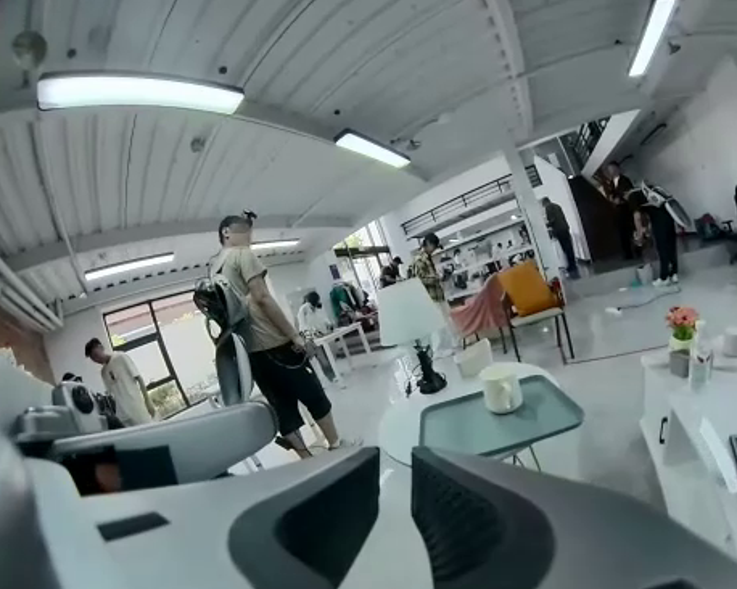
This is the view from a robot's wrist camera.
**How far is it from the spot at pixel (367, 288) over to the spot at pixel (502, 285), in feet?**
10.3

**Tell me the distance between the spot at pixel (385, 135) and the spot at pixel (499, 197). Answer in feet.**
6.0

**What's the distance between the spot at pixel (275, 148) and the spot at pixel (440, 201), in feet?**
10.5

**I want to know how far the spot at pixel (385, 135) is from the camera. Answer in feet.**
9.2

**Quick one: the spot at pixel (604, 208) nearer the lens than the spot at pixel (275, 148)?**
No

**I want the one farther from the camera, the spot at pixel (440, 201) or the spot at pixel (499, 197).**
spot at pixel (440, 201)

